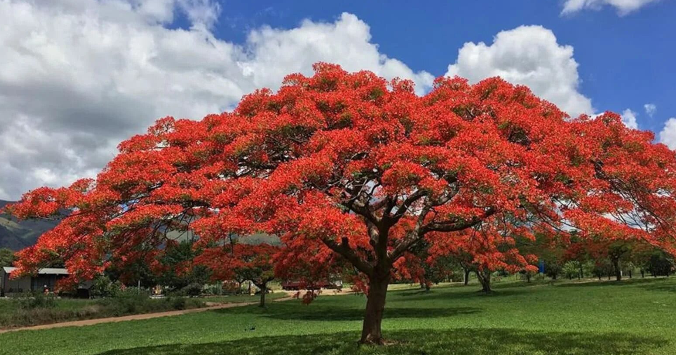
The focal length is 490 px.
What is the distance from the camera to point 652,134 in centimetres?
1179

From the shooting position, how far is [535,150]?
10104 millimetres

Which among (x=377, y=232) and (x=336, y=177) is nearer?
(x=336, y=177)

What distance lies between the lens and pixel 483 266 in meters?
38.2

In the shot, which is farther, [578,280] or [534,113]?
[578,280]

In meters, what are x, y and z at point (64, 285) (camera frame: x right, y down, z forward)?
(-6.13, 2.43, 10.99)

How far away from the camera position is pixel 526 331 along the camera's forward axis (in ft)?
53.8

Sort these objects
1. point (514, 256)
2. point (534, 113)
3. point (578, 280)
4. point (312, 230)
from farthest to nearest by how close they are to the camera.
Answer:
point (578, 280), point (514, 256), point (534, 113), point (312, 230)

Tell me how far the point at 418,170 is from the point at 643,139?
6005 mm

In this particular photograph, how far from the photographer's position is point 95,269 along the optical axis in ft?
32.2

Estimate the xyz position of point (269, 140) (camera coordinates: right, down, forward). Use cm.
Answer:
(-159, -85, 1127)

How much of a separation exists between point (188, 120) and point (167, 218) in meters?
3.75

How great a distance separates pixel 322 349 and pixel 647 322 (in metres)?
14.2

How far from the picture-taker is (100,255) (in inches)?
396

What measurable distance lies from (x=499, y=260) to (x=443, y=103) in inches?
862

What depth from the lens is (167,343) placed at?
63.9ft

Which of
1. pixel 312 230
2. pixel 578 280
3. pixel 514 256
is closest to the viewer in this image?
pixel 312 230

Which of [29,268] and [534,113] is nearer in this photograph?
[29,268]

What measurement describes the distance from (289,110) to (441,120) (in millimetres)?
3656

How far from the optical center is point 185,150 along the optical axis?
1200 cm

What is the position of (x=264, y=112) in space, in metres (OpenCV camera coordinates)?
(-1.73, -1.54, 11.56)

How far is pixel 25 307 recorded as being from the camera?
3848cm

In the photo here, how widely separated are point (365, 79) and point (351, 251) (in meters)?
4.45
